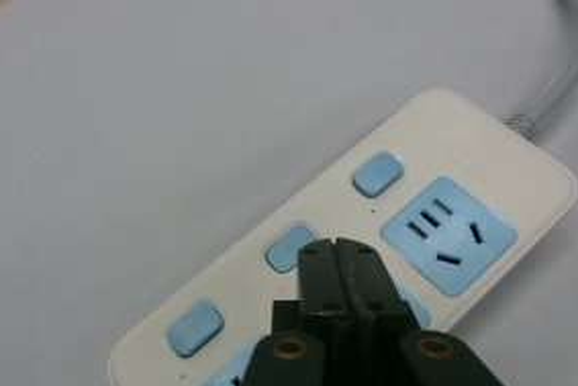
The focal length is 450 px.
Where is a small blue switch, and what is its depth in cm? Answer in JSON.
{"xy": [380, 172], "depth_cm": 16.1}
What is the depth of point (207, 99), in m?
0.227
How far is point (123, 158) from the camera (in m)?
0.217
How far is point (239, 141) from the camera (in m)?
0.214
